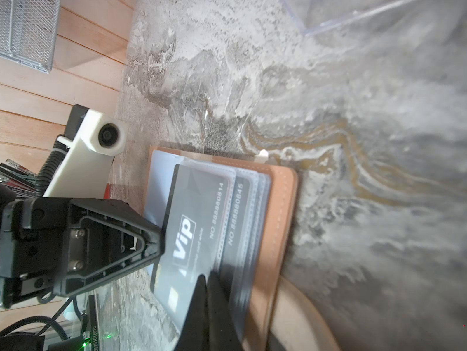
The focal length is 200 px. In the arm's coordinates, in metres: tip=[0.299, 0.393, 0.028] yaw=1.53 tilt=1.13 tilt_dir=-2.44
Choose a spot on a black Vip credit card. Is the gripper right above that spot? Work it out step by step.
Black Vip credit card: at (191, 231)
Going straight down, the gripper lands at: (230, 279)
Offset right in the image ≈ -0.017 m
Offset up in the image ≈ 0.023 m
Image right, in the arm's axes = (cos(yaw), sin(yaw)) = (cos(1.53), sin(1.53)) = (0.041, 0.999)
Image up, in the arm's axes = (-sin(yaw), cos(yaw)) = (-0.999, 0.041)
Move = offset right · image right + offset up · image up = -0.017 · (0.041, 0.999) + 0.023 · (-0.999, 0.041) = (-0.024, -0.016) m
Target = tip + move = (0.299, 0.393) + (-0.024, -0.016) = (0.275, 0.377) m
Length of the move = √((-0.024)² + (-0.016)²) = 0.029 m
Lined up (within 0.02 m)? 0.029 ≥ 0.02, so no
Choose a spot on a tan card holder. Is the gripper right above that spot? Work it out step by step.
Tan card holder: at (282, 213)
Going straight down, the gripper lands at: (230, 279)
Offset right in the image ≈ 0.036 m
Offset up in the image ≈ 0.030 m
Image right, in the arm's axes = (cos(yaw), sin(yaw)) = (cos(1.53), sin(1.53)) = (0.041, 0.999)
Image up, in the arm's axes = (-sin(yaw), cos(yaw)) = (-0.999, 0.041)
Move = offset right · image right + offset up · image up = 0.036 · (0.041, 0.999) + 0.030 · (-0.999, 0.041) = (-0.028, 0.037) m
Target = tip + move = (0.299, 0.393) + (-0.028, 0.037) = (0.271, 0.430) m
Length of the move = √((-0.028)² + 0.037²) = 0.046 m
Lined up (within 0.02 m)? 0.046 ≥ 0.02, so no
